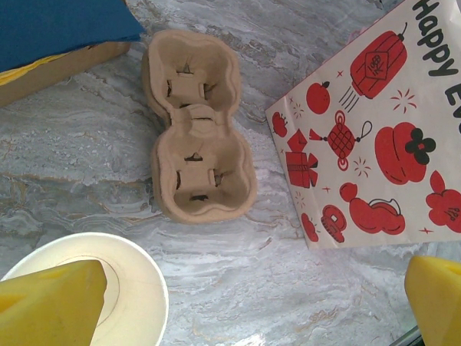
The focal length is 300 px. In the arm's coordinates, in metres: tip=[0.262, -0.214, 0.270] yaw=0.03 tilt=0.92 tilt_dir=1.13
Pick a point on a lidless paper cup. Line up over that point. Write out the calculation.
Lidless paper cup: pixel (115, 285)
Going straight down, the gripper lands at: (163, 272)
Error right in the image ≈ -0.013 m
Error up in the image ≈ -0.011 m
Image right, in the arm's axes = (cos(yaw), sin(yaw)) = (cos(0.03), sin(0.03)) = (1.000, 0.030)
Image up, in the arm's axes = (-sin(yaw), cos(yaw)) = (-0.030, 1.000)
Move = error right * image right + error up * image up = -0.013 * (1.000, 0.030) + (-0.011) * (-0.030, 1.000) = (-0.013, -0.011) m
New position = tip + move = (0.262, -0.214) + (-0.013, -0.011) = (0.249, -0.225) m
Length of the move = sqrt((-0.013)^2 + (-0.011)^2) = 0.017 m
Lined up before moving (within 0.02 m)? 0.017 < 0.02, so yes
